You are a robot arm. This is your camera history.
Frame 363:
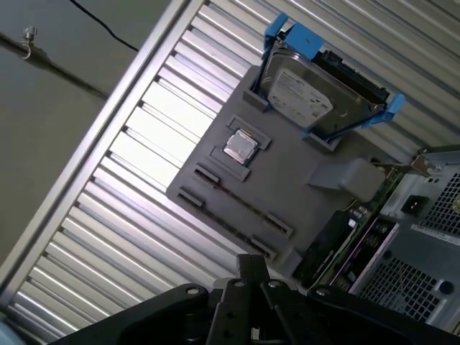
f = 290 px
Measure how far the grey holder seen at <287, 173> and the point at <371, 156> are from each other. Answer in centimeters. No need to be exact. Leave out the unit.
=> 10
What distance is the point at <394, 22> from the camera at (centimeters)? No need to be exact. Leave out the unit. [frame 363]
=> 37
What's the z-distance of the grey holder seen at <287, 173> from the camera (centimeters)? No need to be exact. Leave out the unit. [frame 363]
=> 36
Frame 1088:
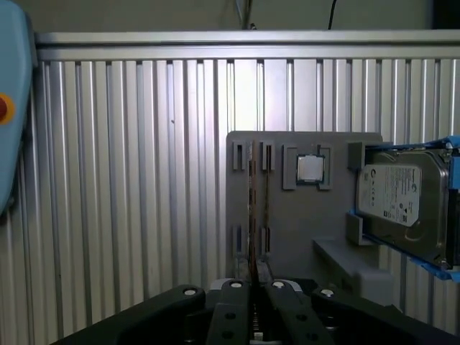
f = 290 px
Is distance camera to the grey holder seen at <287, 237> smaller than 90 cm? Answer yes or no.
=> yes
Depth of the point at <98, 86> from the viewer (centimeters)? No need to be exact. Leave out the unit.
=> 37
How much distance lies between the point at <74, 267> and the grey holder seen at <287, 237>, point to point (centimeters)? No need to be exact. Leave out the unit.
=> 29
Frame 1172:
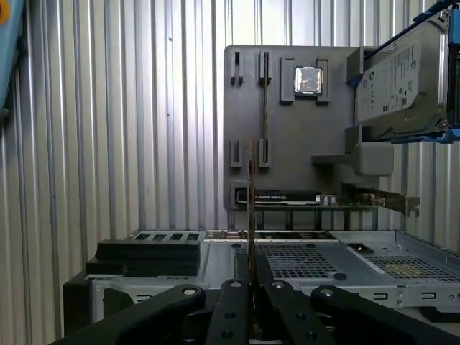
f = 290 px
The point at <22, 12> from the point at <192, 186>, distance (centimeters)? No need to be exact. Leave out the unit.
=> 31
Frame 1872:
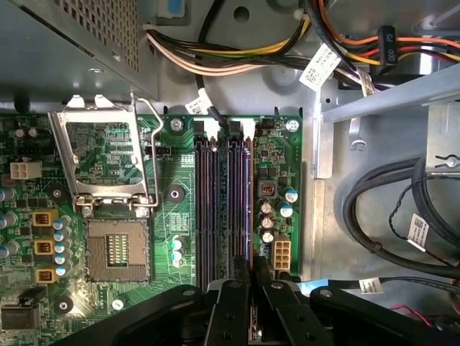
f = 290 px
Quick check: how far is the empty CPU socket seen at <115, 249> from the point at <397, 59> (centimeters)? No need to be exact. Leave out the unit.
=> 20
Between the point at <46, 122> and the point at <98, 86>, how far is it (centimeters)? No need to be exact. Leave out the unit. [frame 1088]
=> 8
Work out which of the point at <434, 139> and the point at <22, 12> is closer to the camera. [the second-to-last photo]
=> point at <434, 139>
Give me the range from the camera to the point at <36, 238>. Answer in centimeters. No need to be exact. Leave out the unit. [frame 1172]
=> 38
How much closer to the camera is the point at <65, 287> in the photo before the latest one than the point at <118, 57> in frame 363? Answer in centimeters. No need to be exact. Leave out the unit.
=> 89
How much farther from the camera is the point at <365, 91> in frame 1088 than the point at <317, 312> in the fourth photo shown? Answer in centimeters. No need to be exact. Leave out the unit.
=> 27
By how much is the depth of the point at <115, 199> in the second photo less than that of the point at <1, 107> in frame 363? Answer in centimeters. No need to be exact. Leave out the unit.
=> 68
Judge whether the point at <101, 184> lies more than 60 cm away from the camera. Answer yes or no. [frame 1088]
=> no
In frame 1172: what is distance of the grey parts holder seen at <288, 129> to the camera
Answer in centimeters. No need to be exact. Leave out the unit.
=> 37
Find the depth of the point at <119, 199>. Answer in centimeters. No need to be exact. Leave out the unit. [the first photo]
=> 37
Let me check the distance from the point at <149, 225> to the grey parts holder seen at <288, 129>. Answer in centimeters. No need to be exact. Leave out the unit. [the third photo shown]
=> 22
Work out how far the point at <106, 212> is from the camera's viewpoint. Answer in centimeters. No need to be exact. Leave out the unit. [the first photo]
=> 37
